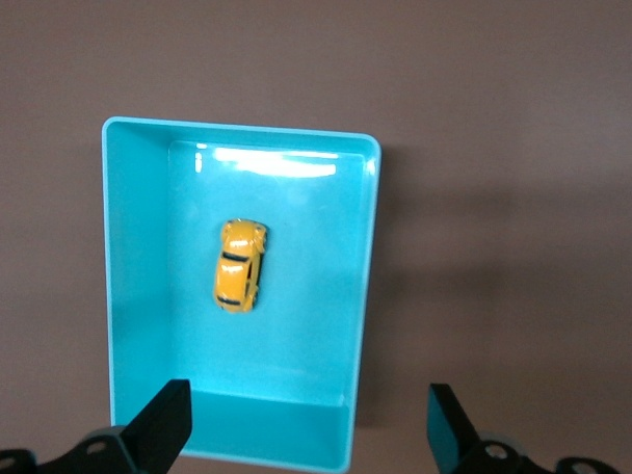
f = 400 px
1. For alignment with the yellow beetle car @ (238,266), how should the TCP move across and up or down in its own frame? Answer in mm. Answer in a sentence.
The sideways and vertical offset from the gripper's axis to the yellow beetle car @ (238,266) is 94 mm left and 25 mm up.
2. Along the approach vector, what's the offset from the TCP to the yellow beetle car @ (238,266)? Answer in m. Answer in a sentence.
The axial distance from the jaws to the yellow beetle car @ (238,266) is 0.268 m.
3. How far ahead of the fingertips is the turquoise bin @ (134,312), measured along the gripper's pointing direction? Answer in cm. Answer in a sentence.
The forward offset of the turquoise bin @ (134,312) from the gripper's fingertips along the tool axis is 23.9 cm.
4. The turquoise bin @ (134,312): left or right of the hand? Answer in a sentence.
Relative to the end effector, the turquoise bin @ (134,312) falls on the left.
